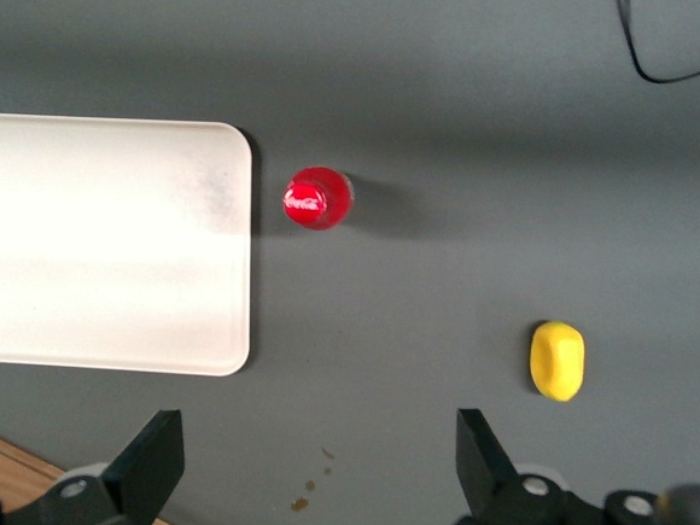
Question: Looking at this photo, would you say the spot at column 493, row 445 is nearer to the camera than the spot at column 443, row 229?
Answer: yep

Question: quick q: the spot at column 425, row 436 under 400 millimeters from the cam?
Answer: nope

Question: Estimate the distance from the camera to the spot at column 626, row 203. No need to be exact.
Answer: 476 millimeters

Question: I need the depth offset of the spot at column 158, row 509 relative to the spot at column 611, row 513, please. No need to be exact.
Answer: 35 millimeters

Question: Find the distance between the spot at column 132, row 479 and the camera. No need to be exact.
Answer: 110 millimeters

Question: Taking depth into account, what's the distance between the spot at column 626, row 203 and the spot at column 132, row 479? No need to be exact.
Answer: 509 millimeters

